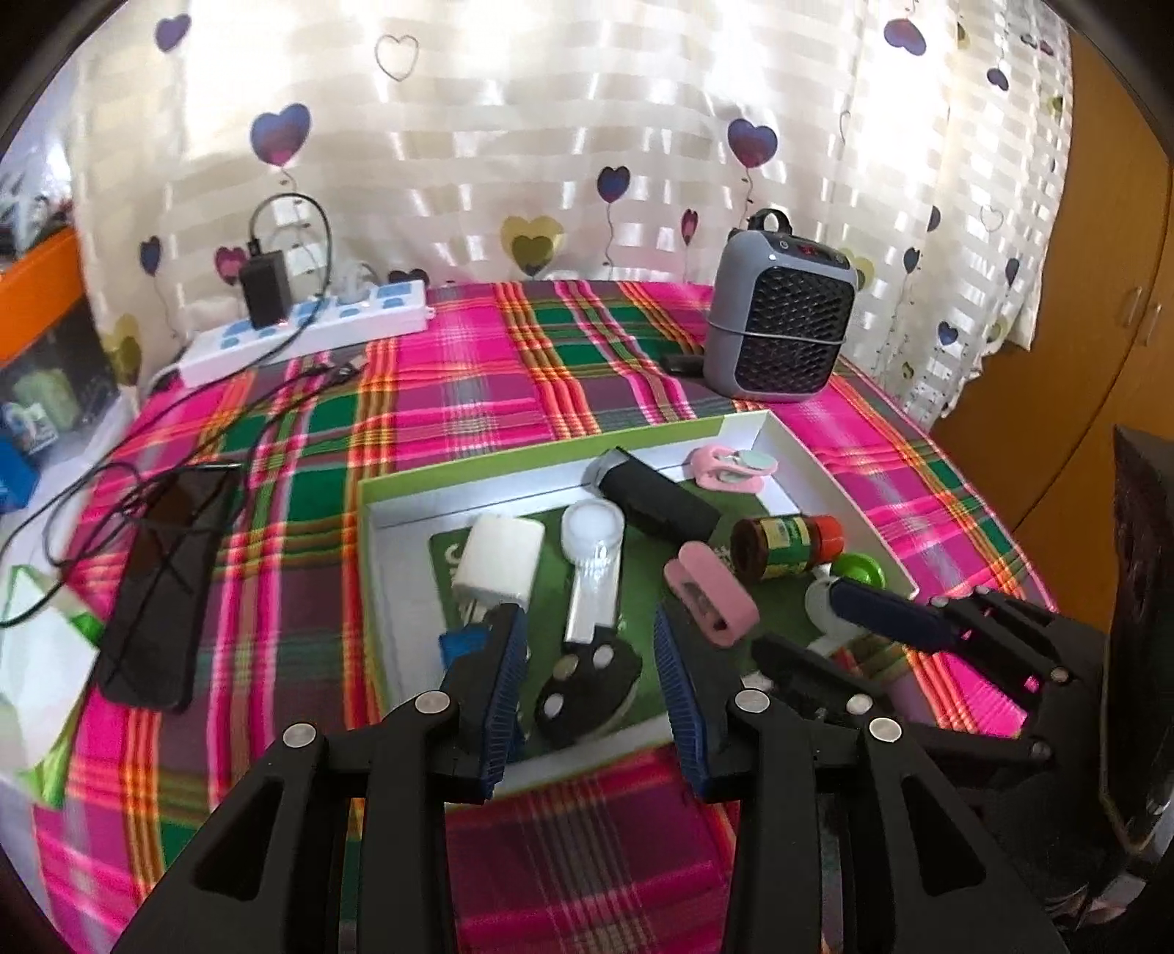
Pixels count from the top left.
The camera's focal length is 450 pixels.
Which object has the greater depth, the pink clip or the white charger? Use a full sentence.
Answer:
Of the pink clip and the white charger, the one farther from the camera is the pink clip.
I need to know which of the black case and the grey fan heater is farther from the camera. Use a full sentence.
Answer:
Ranking the black case and the grey fan heater by depth, the farther comes out as the grey fan heater.
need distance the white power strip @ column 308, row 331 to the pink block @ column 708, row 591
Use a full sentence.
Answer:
A string stretched from the white power strip to the pink block would measure 371 mm.
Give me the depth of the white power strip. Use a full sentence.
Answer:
The white power strip lies at roughly 319 mm from the camera.
